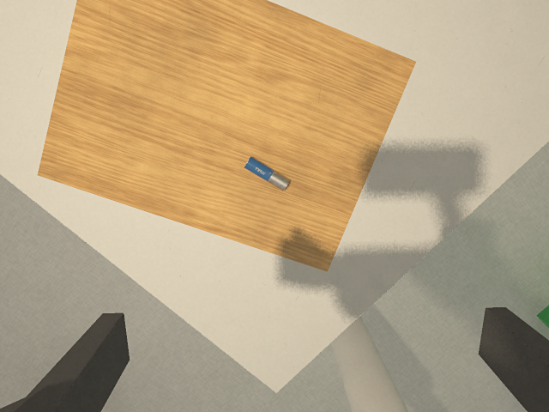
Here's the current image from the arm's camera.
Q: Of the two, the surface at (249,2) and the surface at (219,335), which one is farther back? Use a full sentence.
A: Comparing the surface at (219,335) and the surface at (249,2), the more distant object is the surface at (219,335).
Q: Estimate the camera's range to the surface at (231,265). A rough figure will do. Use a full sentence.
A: The camera's distance to the surface at (231,265) comes out to 44 centimetres.
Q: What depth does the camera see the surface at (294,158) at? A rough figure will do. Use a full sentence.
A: By my estimate, the surface at (294,158) is 41 centimetres from the camera.
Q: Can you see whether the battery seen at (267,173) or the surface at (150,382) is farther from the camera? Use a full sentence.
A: Of the battery seen at (267,173) and the surface at (150,382), the one sitting further away is the surface at (150,382).
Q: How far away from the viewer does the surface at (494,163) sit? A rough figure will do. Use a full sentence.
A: The estimated depth of the surface at (494,163) from the camera is 42 centimetres.
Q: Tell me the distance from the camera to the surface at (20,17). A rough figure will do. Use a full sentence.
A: The distance from the camera to the surface at (20,17) is 37 centimetres.
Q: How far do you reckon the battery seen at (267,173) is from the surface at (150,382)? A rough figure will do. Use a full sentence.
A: Taking depth into account, the battery seen at (267,173) and the surface at (150,382) are 148 centimetres apart.
